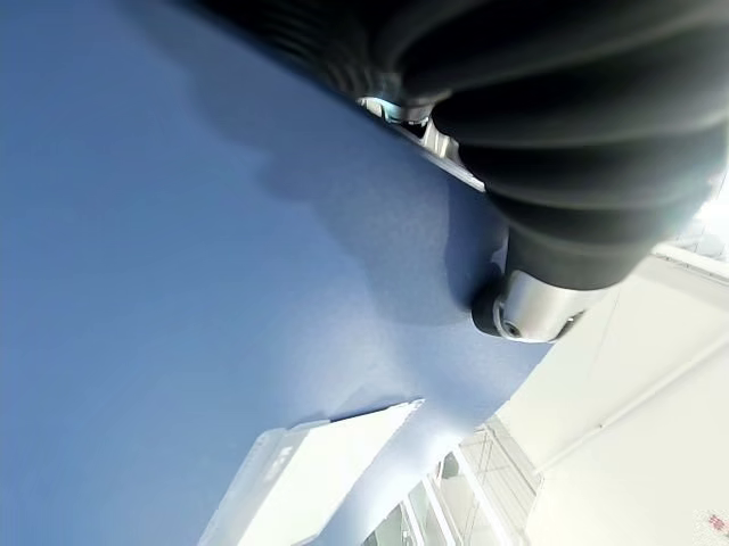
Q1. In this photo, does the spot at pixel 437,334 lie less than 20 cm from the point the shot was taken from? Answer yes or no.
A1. Yes

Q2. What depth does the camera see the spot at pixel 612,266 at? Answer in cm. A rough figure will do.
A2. 7

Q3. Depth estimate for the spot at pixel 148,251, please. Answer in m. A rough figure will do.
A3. 0.07

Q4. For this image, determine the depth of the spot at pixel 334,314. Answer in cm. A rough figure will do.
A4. 10

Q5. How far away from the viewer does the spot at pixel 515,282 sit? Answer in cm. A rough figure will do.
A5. 9

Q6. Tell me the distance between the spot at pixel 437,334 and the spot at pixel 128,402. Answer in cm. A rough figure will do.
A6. 9

